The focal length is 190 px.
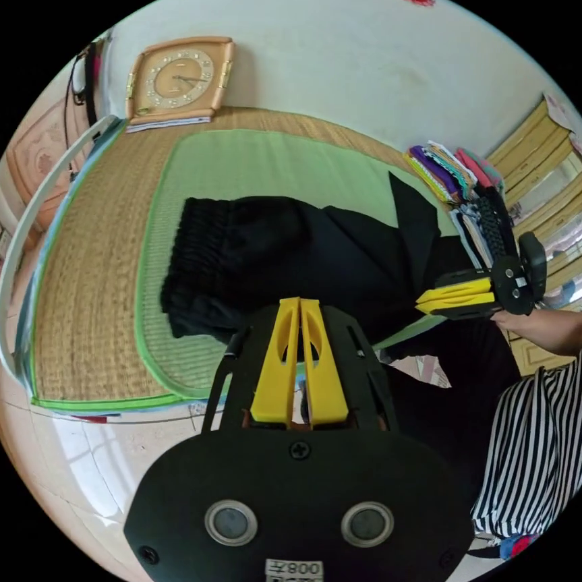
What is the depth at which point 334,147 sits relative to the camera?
576 mm

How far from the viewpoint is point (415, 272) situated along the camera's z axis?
0.40 metres

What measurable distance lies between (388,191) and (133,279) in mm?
733

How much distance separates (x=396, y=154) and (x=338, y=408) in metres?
1.25

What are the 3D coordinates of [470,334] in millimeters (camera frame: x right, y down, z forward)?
(535, 118, 395)

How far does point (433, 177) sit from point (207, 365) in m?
1.28

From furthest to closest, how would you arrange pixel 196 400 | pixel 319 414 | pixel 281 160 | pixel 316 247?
pixel 281 160
pixel 316 247
pixel 196 400
pixel 319 414

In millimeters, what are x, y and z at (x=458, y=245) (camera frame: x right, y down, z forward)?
(716, -215, 607)

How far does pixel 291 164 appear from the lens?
0.45 metres

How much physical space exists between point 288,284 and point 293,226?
10.1cm

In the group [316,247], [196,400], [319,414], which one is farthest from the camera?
[316,247]

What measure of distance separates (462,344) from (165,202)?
2.733 ft

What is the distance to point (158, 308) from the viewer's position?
24.7 centimetres

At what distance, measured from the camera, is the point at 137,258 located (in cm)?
26.2

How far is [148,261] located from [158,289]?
2.27 inches

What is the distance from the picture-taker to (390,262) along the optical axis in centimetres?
37.5

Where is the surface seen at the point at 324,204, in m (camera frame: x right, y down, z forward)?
(0.077, -0.206, 0.417)

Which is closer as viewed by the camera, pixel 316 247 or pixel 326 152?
pixel 316 247

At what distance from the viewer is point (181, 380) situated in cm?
22.1

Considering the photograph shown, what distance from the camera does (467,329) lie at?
0.41 m

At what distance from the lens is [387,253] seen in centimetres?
38.3

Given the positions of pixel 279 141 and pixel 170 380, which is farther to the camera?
pixel 279 141

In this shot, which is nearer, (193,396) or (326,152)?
(193,396)
